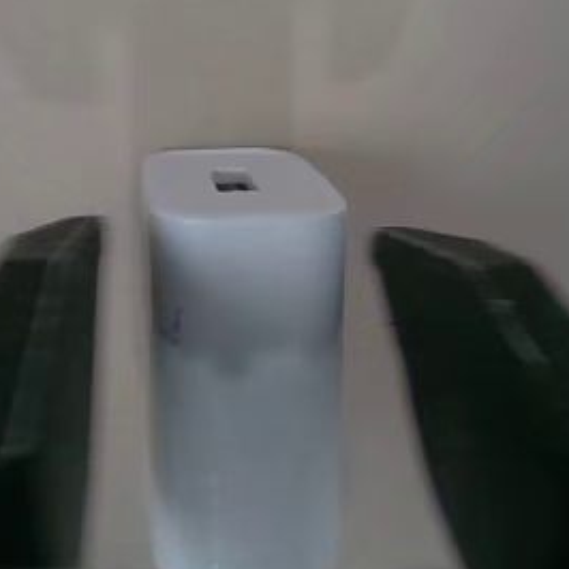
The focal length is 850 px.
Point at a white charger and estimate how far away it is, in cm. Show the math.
Position in the image: (242, 358)
Edges: (151, 373), (341, 368)
Size in the image = sqrt((341 - 151)**2 + (373 - 368)**2) = 190 px
Real size ~ 2.2 cm
Depth = focal length * real size / size in the image = 850 * 2.2 / 190 = 9.8 cm
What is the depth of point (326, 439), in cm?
9.8
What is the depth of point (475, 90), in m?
0.130
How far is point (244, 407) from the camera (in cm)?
9.3
